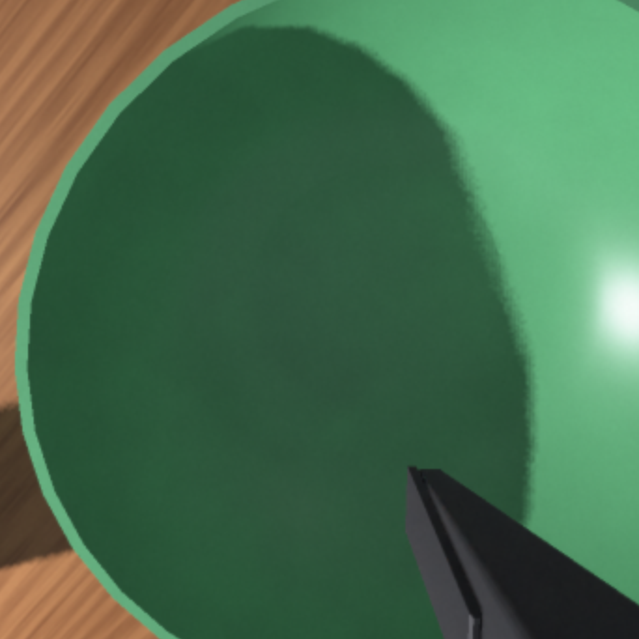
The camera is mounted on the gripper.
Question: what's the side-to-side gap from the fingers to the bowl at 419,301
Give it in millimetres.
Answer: From here, 68 millimetres right.

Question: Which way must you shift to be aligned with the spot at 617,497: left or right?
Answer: Pretty sure it's right.

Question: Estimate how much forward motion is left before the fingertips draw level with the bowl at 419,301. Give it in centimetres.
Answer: I'd say 12.9 centimetres.

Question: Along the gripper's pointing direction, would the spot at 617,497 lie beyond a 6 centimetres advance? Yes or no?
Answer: Yes.

